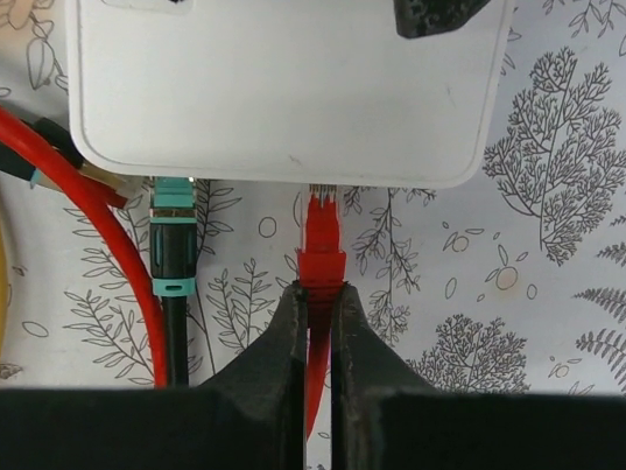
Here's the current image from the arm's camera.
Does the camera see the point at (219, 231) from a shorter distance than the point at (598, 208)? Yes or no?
yes
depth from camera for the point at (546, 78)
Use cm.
Approximately 15.9 cm.
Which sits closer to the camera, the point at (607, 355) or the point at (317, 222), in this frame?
That's the point at (317, 222).
